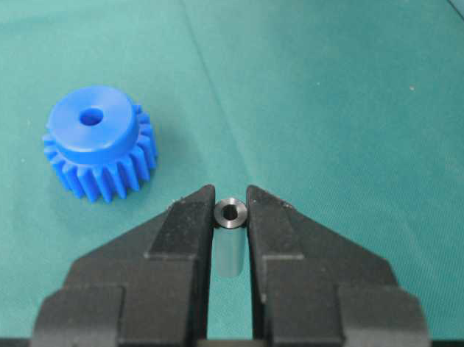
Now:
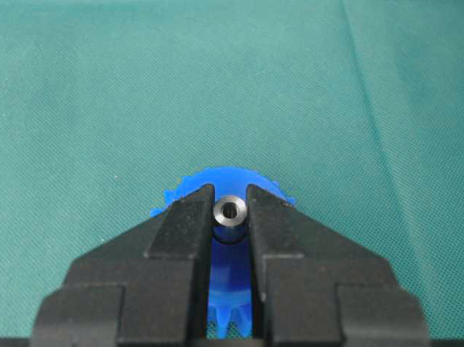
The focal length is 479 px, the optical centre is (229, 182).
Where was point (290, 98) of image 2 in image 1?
[146, 59]
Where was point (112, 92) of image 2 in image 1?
[21, 75]
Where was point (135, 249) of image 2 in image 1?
on the gripper
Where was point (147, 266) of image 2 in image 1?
on the gripper
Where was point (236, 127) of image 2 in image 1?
[110, 82]
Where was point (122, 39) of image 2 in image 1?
[25, 41]
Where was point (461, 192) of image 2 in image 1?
[265, 96]
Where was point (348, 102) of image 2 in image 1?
[187, 55]
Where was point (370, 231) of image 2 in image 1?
[205, 127]
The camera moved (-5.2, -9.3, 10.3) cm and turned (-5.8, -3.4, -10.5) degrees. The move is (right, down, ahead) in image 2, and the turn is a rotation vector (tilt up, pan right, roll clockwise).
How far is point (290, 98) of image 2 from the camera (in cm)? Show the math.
In image 1: (146, 59)
Lens distortion: small
With the camera's turn undone = (146, 59) rotated by (5.8, 3.4, 10.5) degrees = (201, -4)
Disparity in y = -4 - 98 = -102 px
Pixels from centre = -4 - 182 = -186 px
Depth = (focal length * move down - pixels from centre * move ahead) / disparity = (479 * (-9.3) - (-186) * 10.3) / (-102) = (-4454.7 - (-1915.8)) / (-102) = -2538.9 / (-102) = 24.9 cm
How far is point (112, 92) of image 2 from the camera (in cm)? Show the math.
In image 1: (21, 75)
Lens distortion: small
With the camera's turn undone = (21, 75) rotated by (5.8, 3.4, 10.5) degrees = (75, -8)
Disparity in y = -8 - 92 = -100 px
Pixels from centre = -8 - 182 = -190 px
Depth = (focal length * move down - pixels from centre * move ahead) / disparity = (479 * (-9.3) - (-190) * 10.3) / (-100) = (-4454.7 - (-1957)) / (-100) = -2497.7 / (-100) = 25.0 cm
